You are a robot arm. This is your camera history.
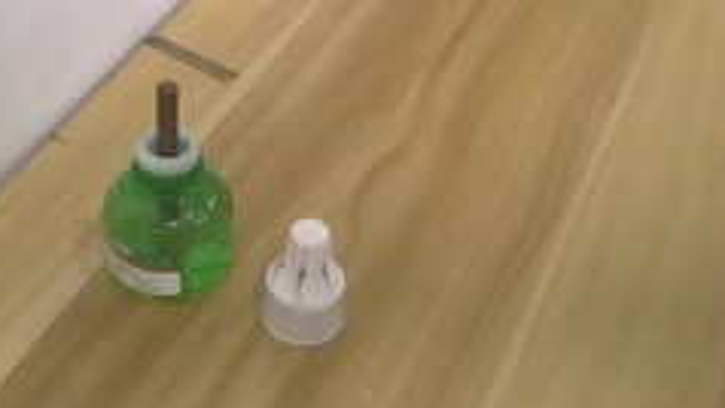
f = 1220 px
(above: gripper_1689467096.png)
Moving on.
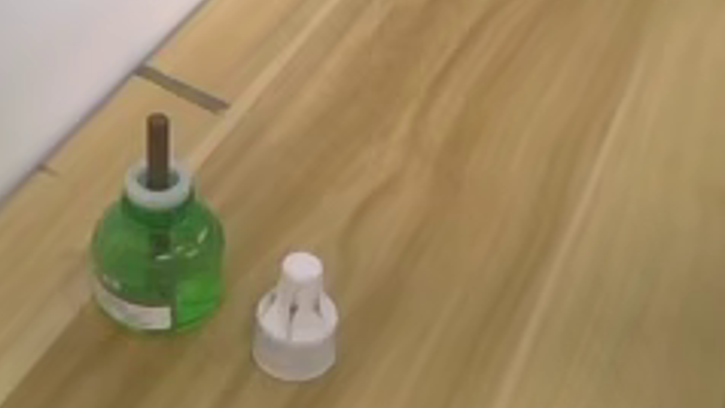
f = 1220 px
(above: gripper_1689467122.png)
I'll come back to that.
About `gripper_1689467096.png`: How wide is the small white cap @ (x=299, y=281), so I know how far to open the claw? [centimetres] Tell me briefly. Looks like 2.7 cm.
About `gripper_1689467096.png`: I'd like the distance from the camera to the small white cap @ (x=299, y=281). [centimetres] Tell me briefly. About 39.2 cm.
